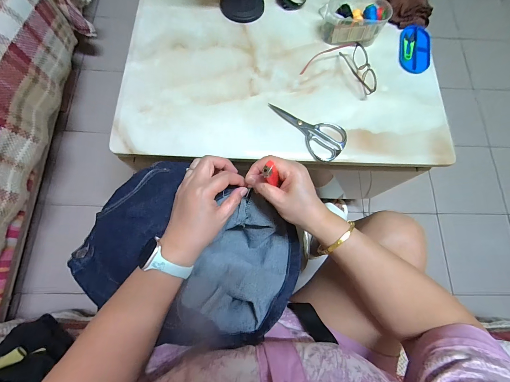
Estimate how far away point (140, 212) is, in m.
0.32
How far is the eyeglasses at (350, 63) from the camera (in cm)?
53.9
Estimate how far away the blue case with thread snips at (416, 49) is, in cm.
57.7
